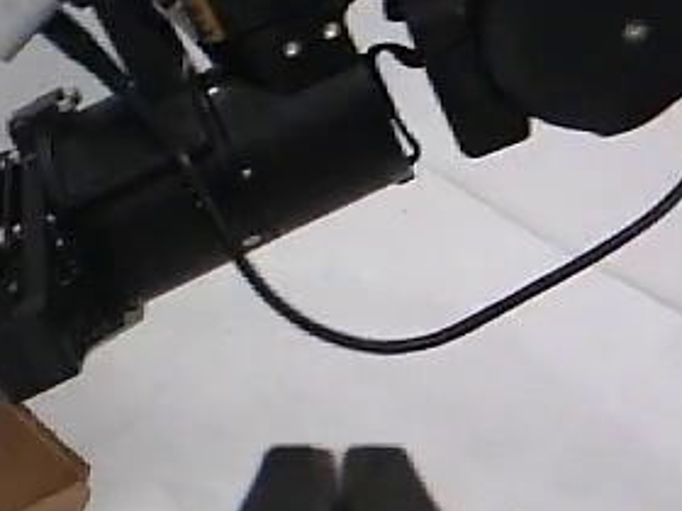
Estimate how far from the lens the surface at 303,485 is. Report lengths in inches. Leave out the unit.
4.1
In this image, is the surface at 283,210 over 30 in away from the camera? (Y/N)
N
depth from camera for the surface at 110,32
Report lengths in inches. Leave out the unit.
13.0
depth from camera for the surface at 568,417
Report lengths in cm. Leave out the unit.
67.1
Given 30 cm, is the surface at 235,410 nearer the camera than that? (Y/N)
N
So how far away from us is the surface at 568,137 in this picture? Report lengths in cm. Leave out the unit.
86.0
